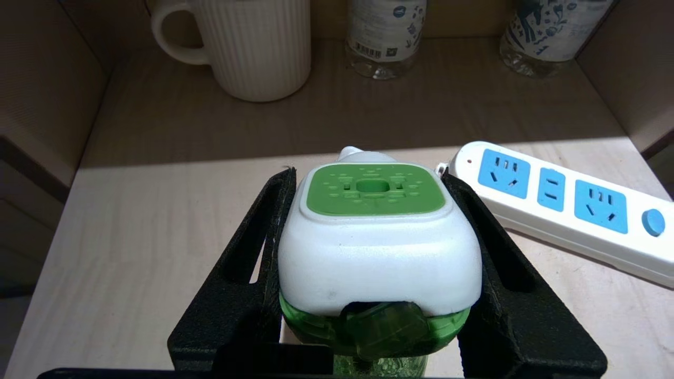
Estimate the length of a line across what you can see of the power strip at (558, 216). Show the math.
Physical size ≈ 5.4 cm
Edges: (549, 243), (574, 171)
Size in pixels = √((574 − 549)² + (243 − 171)²) = 76 px
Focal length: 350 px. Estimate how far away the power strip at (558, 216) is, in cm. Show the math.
Distance from the camera = focal length × physical size / size in pixels = 350 × 5.4 / 76 = 24.9 cm
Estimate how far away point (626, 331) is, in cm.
21.8
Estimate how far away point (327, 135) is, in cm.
29.1
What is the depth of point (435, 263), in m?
0.072
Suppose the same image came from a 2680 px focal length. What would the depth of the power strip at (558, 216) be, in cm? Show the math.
Distance from the camera = focal length × physical size / size in pixels = 2680 × 5.4 / 76 = 190.4 cm
